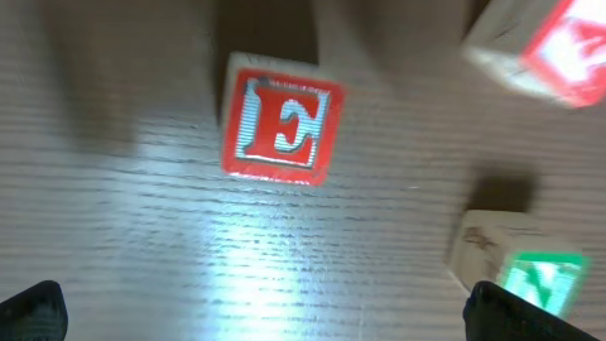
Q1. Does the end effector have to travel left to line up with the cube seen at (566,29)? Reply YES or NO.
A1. NO.

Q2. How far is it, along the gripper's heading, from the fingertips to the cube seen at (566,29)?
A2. Roughly 5.6 centimetres.

